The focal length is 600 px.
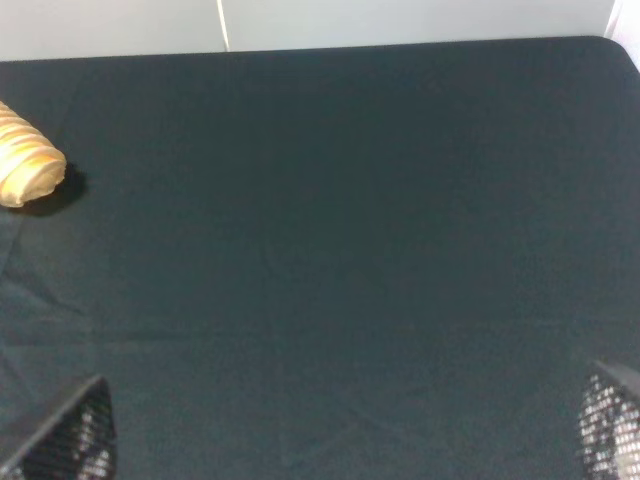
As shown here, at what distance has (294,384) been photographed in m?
0.41

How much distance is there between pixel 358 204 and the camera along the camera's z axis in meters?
0.52

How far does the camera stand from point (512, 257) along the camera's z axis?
0.47m

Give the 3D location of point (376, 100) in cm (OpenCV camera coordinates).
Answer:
(6.0, -14.7, 61.8)

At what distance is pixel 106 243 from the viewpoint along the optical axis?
0.49 m

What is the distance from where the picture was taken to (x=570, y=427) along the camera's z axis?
15.07 inches

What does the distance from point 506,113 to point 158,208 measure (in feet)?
1.14

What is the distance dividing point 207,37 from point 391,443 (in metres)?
0.50

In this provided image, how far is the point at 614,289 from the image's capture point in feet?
1.49

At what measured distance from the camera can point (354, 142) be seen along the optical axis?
1.880 ft

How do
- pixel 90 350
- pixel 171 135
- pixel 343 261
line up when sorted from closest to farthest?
1. pixel 90 350
2. pixel 343 261
3. pixel 171 135

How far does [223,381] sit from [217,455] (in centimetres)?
5.0

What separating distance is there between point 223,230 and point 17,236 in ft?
0.55

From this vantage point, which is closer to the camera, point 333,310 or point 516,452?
point 516,452

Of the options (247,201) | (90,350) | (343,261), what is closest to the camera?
(90,350)

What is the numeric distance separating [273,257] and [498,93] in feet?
1.02

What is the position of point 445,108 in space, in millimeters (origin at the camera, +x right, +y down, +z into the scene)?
(128, -136, 606)

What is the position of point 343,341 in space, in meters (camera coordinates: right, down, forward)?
(0.018, 0.069, 0.427)

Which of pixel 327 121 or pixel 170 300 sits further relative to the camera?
pixel 327 121

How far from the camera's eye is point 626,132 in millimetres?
577

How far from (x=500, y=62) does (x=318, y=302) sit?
0.38 m

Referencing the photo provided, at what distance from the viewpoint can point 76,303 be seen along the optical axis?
451 mm

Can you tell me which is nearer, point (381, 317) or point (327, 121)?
point (381, 317)
